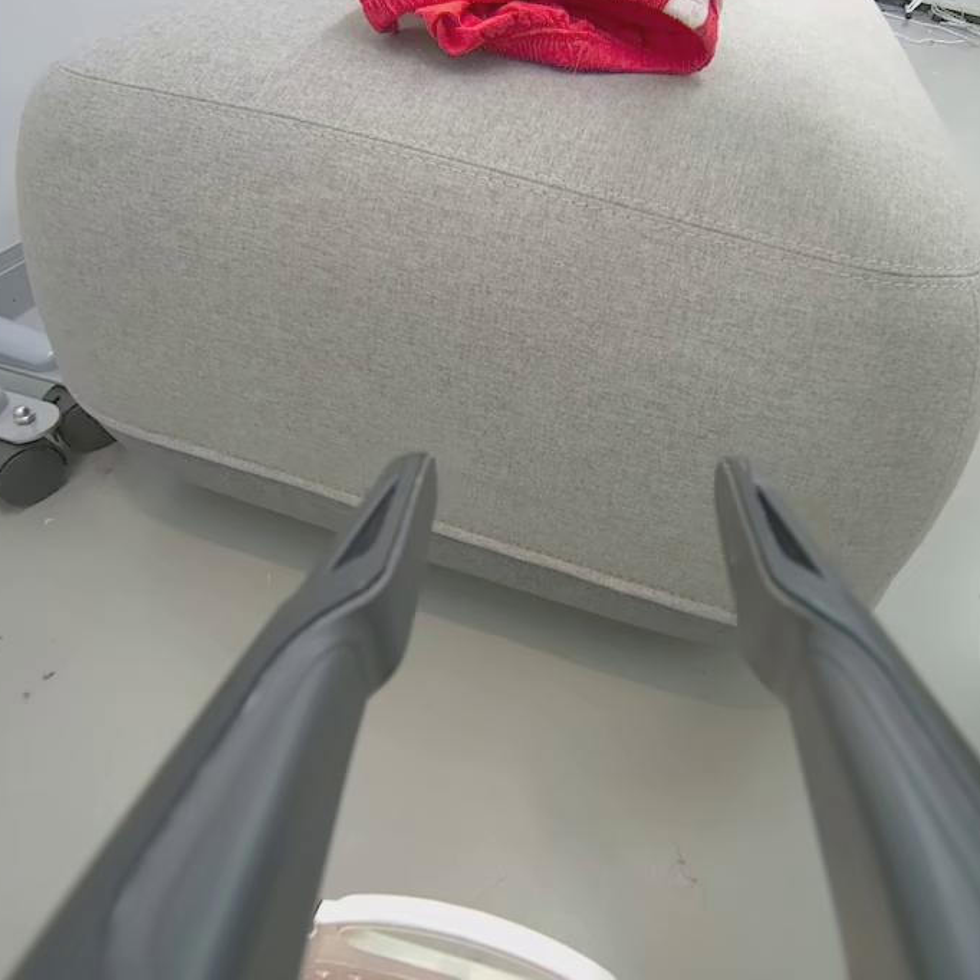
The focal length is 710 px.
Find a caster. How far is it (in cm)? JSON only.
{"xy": [13, 472], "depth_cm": 50.5}
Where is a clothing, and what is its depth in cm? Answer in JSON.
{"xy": [594, 7], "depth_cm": 34.4}
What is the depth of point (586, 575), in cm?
41.3
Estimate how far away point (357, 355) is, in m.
0.358
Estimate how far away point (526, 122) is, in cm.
32.9
